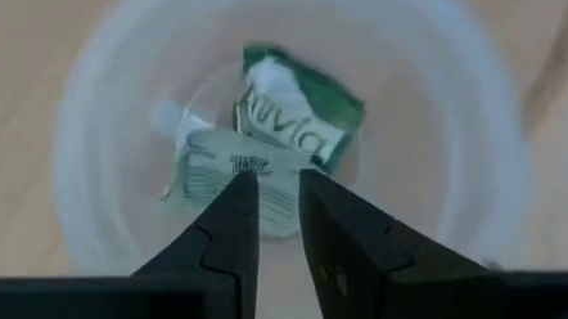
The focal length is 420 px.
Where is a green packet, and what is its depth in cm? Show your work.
Position in the image: (297, 111)
Opposite edges: (246, 84), (354, 134)
Span in pixels = sqrt((354 - 246)^2 + (134 - 84)^2) = 119 px
True span: about 4.0 cm
Depth = focal length * true span / span in pixels = 420 * 4.0 / 119 = 14.1 cm
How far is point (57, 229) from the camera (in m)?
0.146
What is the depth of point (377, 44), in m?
0.150
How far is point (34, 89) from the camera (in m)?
0.149
